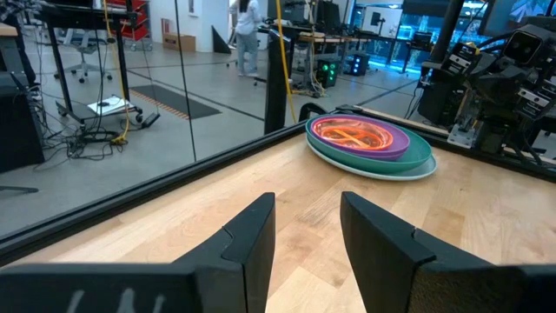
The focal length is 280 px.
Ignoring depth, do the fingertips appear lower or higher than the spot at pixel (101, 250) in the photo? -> In the photo, the fingertips appear higher than the spot at pixel (101, 250).
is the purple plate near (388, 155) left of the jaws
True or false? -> false
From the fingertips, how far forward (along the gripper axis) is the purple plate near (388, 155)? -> 371mm along the approach axis.
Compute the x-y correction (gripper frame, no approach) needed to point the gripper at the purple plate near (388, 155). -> It's 179mm to the right and 106mm down.
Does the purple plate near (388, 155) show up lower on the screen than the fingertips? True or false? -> False.
